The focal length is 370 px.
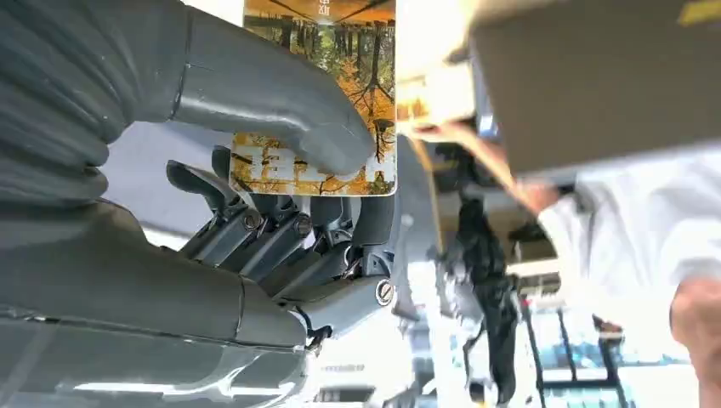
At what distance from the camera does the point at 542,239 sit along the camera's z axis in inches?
98.30

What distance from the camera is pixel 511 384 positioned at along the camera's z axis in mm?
1701

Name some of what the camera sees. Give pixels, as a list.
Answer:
- card (361, 70)

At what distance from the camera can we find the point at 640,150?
19.4cm

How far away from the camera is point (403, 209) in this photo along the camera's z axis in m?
3.65

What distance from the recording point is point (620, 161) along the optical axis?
19.6cm
